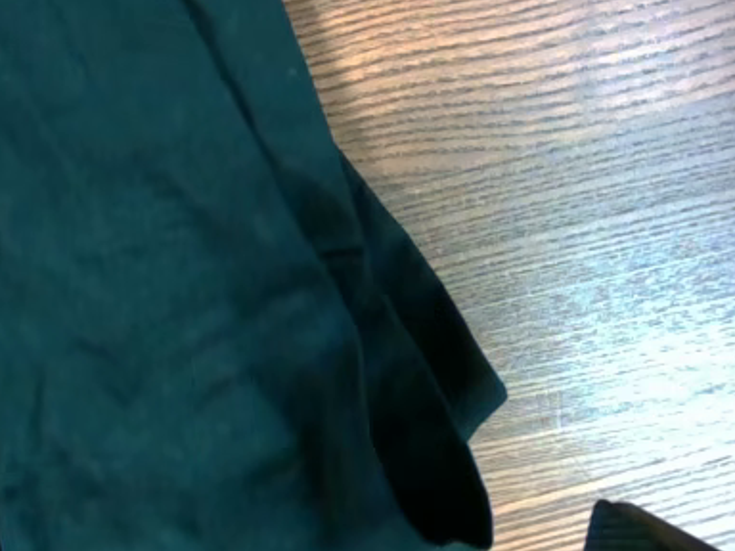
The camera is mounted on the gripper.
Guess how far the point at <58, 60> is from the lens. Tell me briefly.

About 0.152 metres from the camera.

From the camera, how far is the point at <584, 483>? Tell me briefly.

0.222 metres.

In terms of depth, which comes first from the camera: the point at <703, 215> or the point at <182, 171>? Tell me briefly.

That would be the point at <182, 171>.

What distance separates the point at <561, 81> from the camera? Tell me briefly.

Roughly 0.179 metres.

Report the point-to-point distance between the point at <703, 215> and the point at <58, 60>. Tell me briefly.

Around 0.188 metres.

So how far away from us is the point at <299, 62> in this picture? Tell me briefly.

Close to 0.164 metres.

